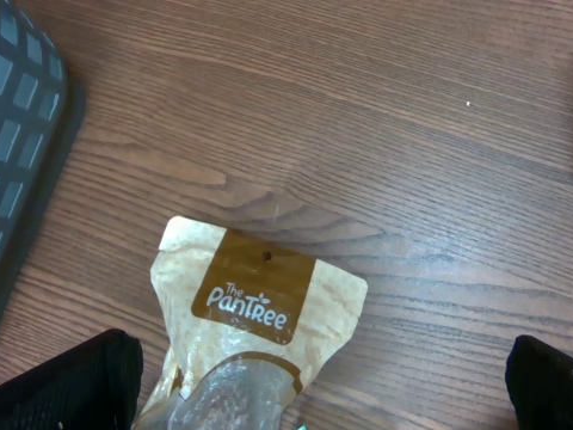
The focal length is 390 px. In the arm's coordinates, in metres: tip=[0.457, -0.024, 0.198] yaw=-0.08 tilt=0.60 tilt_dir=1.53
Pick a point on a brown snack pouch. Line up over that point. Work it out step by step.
Brown snack pouch: at (262, 305)
Spot straight below the gripper: (325, 301)
Error right in the picture ≈ -0.040 m
Error up in the picture ≈ -0.001 m
Picture right, in the arm's axes = (cos(yaw), sin(yaw)) = (cos(-0.08), sin(-0.08)) = (0.997, -0.080)
Picture up, in the arm's axes = (-sin(yaw), cos(yaw)) = (0.080, 0.997)
Move = error right × picture right + error up × picture up = -0.040 × (0.997, -0.080) + (-0.001) × (0.080, 0.997) = (-0.040, 0.002) m
Goal = tip + move = (0.457, -0.024) + (-0.040, 0.002) = (0.417, -0.022) m
Distance to move = √((-0.040)² + 0.002²) = 0.040 m
Lined up already (within 0.02 m)? 0.040 ≥ 0.02, so no
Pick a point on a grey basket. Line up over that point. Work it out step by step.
Grey basket: at (1, 73)
Spot straight below the gripper: (325, 301)
Error right in the picture ≈ -0.188 m
Error up in the picture ≈ 0.132 m
Picture right, in the arm's axes = (cos(yaw), sin(yaw)) = (cos(-0.08), sin(-0.08)) = (0.997, -0.080)
Picture up, in the arm's axes = (-sin(yaw), cos(yaw)) = (0.080, 0.997)
Move = error right × picture right + error up × picture up = -0.188 × (0.997, -0.080) + 0.132 × (0.080, 0.997) = (-0.177, 0.147) m
Goal = tip + move = (0.457, -0.024) + (-0.177, 0.147) = (0.280, 0.123) m
Distance to move = √((-0.177)² + 0.147²) = 0.230 m
Lined up already (within 0.02 m)? 0.230 ≥ 0.02, so no
